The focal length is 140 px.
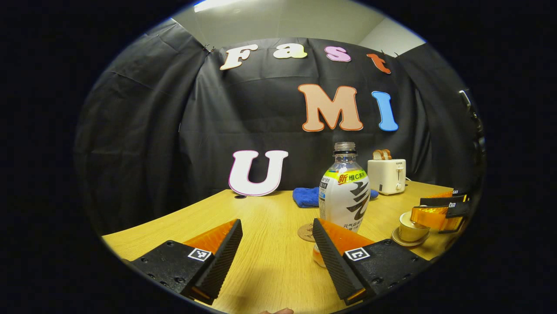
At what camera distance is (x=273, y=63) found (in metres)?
0.70

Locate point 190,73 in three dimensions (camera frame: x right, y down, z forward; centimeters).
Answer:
(-56.0, -62.3, 59.1)

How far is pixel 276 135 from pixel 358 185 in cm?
61.2

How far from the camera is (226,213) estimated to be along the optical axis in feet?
1.22

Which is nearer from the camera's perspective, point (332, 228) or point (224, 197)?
point (332, 228)

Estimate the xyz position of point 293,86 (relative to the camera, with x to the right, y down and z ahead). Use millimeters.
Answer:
(88, -469, 685)

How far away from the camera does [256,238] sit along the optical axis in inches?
9.40

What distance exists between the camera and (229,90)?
71.0 cm

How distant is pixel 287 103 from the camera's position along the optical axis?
2.258 feet

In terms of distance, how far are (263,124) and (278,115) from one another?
0.307 feet

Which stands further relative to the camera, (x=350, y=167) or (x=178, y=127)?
(x=178, y=127)

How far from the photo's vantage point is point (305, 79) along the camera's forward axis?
682 millimetres

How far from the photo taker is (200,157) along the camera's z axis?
65.7 cm

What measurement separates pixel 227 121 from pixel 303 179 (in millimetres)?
538

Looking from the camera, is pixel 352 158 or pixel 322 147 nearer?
pixel 352 158

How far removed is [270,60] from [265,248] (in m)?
1.05

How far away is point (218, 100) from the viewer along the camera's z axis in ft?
2.31
